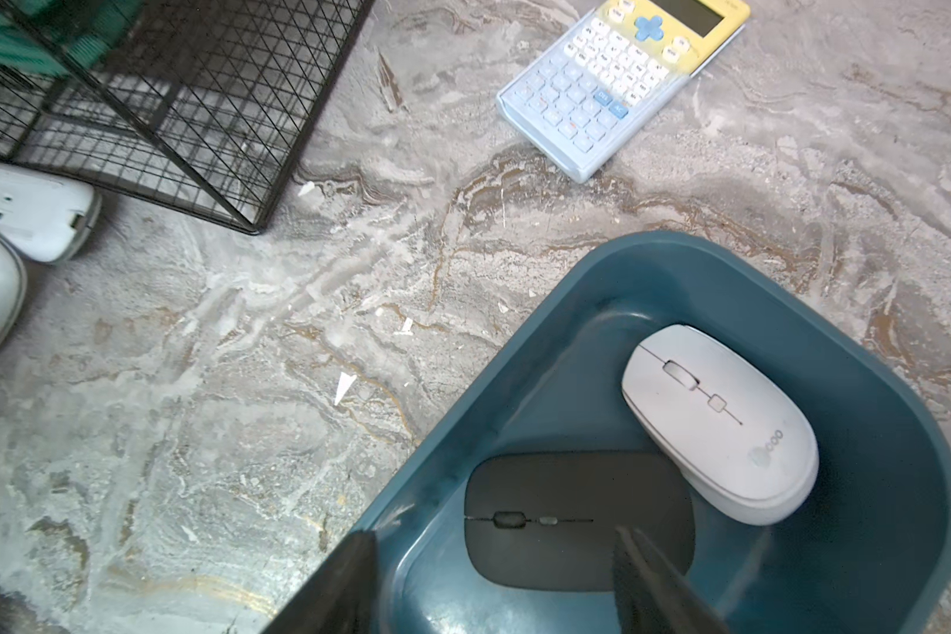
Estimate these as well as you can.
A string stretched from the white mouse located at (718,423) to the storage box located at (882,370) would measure 6.3 centimeters.
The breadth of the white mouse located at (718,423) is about 6.1 centimeters.
